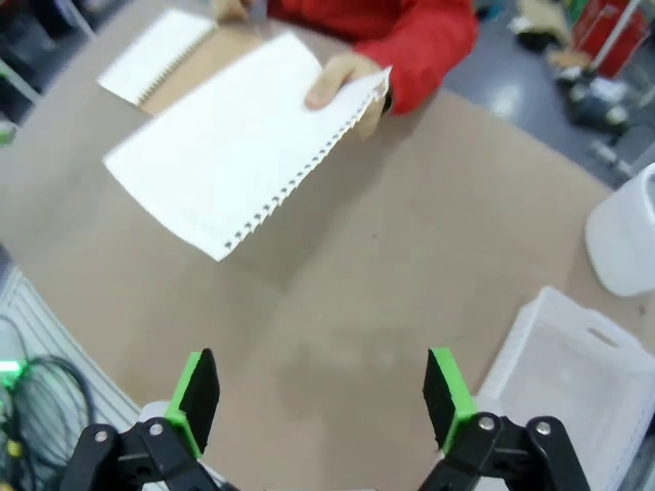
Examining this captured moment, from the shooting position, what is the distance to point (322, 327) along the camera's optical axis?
41.5 centimetres

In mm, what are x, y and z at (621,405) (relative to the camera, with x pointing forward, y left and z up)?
(332, -367, -189)

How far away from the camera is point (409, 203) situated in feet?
1.462

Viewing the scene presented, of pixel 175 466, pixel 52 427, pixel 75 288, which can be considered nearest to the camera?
pixel 175 466

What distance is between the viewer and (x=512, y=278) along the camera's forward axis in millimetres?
409

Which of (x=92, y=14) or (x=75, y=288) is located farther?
(x=92, y=14)

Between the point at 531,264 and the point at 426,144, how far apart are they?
205 millimetres

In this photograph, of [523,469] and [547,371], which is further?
[547,371]

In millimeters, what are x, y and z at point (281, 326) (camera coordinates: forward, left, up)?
(419, 52, -83)

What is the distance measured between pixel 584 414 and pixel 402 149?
1.364 ft

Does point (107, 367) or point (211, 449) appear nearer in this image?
point (211, 449)

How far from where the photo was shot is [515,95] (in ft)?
4.909

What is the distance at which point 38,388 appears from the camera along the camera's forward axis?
56.2 centimetres

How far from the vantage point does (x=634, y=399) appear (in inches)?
12.40

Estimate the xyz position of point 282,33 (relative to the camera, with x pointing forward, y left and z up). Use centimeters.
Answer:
(54.2, 7.5, 36.8)

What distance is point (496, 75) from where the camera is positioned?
153.4cm

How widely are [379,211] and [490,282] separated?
0.160 meters

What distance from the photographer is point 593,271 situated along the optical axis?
0.400m

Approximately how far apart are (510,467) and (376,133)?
0.451 metres

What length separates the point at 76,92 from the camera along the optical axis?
22.15 inches

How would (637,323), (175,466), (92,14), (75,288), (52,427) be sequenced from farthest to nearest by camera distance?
(92,14) → (52,427) → (75,288) → (637,323) → (175,466)

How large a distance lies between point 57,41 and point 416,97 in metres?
2.920

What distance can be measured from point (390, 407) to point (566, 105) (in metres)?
1.791
